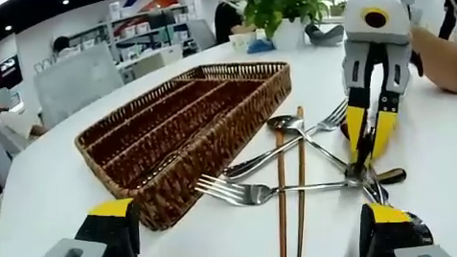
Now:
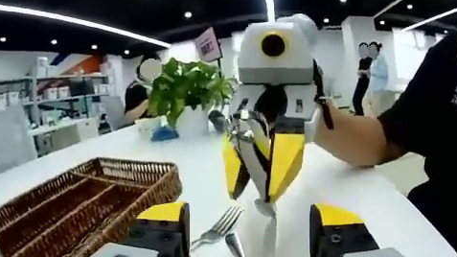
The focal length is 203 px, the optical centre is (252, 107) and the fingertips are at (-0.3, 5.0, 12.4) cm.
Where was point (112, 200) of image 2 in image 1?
[223, 97]
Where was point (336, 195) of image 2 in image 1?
[426, 112]
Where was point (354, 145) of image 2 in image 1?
[443, 69]
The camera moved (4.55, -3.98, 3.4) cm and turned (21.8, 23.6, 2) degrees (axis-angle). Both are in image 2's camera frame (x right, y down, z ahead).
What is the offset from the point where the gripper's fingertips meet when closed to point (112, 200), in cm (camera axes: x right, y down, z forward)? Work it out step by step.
Match in image 1: (223, 97)
Lens distortion: too large to triangulate
Depth by eye ≈ 23.8 cm
Right of the camera ≈ -22.0 cm
Down from the camera ≈ 14.8 cm
Offset = (right, down, depth) - fingertips = (-22.0, 14.8, 23.8) - (-0.3, 5.0, 12.4) = (-21.7, 9.8, 11.4) cm
Would the fingertips close on that exact spot? no
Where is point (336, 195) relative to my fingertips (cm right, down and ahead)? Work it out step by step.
Match in image 1: (426, 112)
Lens distortion: too large to triangulate
Depth by eye ≈ 27.7 cm
Right of the camera ≈ 13.3 cm
Down from the camera ≈ 13.8 cm
Offset = (right, down, depth) - fingertips = (13.3, 13.8, 27.7) - (-0.3, 5.0, 12.4) = (13.6, 8.8, 15.3) cm
Would the fingertips close on that exact spot? no
